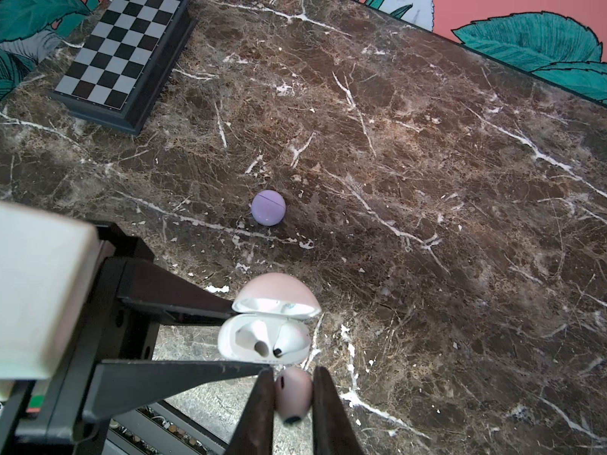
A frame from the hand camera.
Tell me: pixel 514,91 or pixel 24,185, which is nearer the camera?
[A] pixel 24,185
[B] pixel 514,91

[A] pixel 24,185

Camera distance of pixel 551,98?
[A] 48.3cm
[B] 31.2cm
[C] 20.2cm

[A] 48.3cm

How far is pixel 514,91 away from pixel 208,316?
[A] 34.7cm
[B] 61.2cm
[C] 19.7cm
[D] 11.2cm

[B] 61.2cm

So how far away from us is pixel 458,388 in this picture?
[A] 33.1cm
[B] 55.2cm
[C] 153.3cm
[D] 92.0cm

[A] 33.1cm

Verify: pixel 208,316 has smaller depth from the camera than pixel 424,346.
[A] Yes
[B] No

[A] Yes

